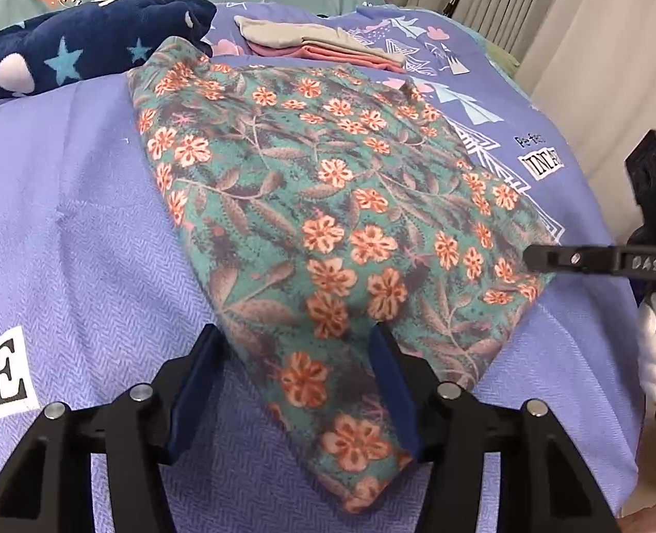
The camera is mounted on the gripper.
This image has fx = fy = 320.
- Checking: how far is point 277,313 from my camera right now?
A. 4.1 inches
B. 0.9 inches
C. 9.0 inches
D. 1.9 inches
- A
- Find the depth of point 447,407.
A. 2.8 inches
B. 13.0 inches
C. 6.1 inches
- A
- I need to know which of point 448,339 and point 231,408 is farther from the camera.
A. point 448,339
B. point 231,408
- A
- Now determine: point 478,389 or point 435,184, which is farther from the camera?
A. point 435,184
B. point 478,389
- A
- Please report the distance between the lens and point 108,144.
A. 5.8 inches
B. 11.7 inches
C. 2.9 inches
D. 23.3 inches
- A
